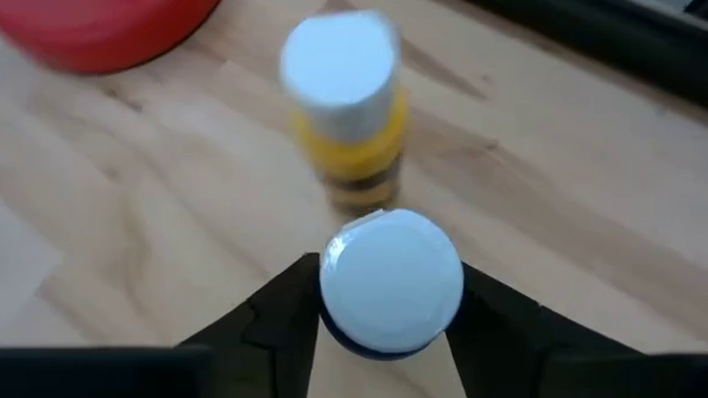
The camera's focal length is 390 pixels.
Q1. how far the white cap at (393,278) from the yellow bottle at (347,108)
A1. 1.5 inches

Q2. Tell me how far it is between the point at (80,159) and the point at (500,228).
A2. 8.5 inches

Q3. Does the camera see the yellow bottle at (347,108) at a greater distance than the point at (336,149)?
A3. No

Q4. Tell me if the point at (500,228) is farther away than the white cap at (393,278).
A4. Yes

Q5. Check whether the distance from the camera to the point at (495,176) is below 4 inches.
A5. No

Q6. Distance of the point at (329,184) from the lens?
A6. 5.3 inches

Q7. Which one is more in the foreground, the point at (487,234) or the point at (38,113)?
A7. The point at (487,234)

